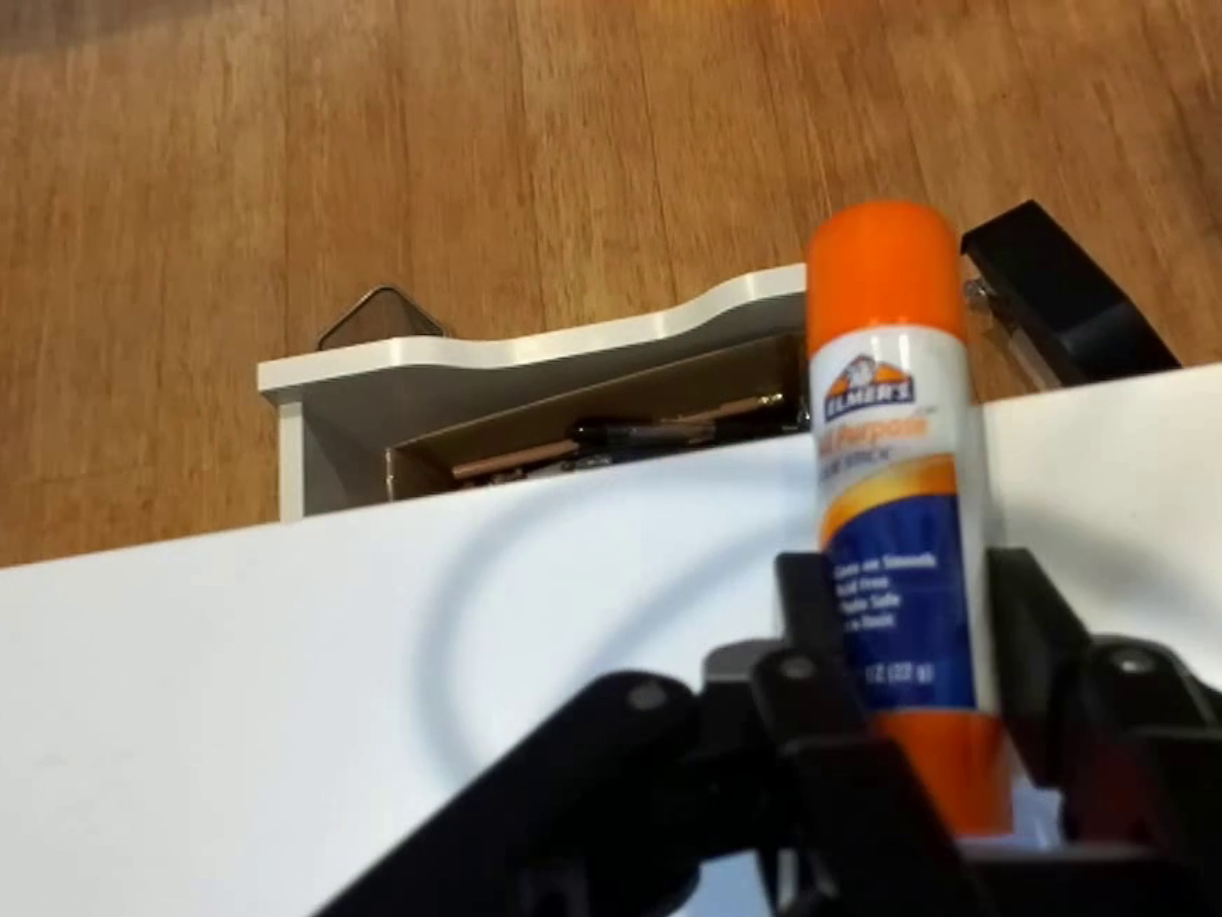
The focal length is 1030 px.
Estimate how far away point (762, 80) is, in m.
1.151
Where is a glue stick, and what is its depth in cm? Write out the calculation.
Position in the image: (898, 438)
Edge pixels: (820, 530), (981, 514)
Size in the image = √((981 - 820)² + (530 - 514)²) = 162 px
Real size ≈ 2.5 cm
Distance from the camera = focal length × real size / size in the image = 1030 × 2.5 / 162 = 15.9 cm
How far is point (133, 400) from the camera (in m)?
1.091
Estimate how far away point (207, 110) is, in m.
1.212
